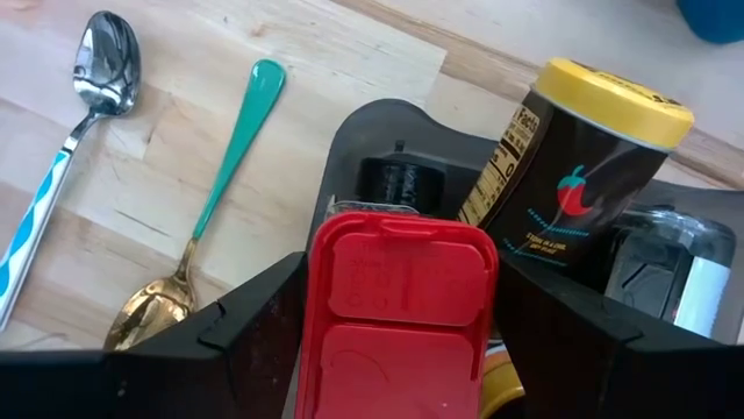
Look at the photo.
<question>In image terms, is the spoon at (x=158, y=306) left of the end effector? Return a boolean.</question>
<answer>true</answer>
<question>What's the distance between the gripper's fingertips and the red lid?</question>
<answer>approximately 22mm</answer>
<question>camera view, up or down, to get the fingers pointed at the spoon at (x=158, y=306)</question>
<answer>down</answer>
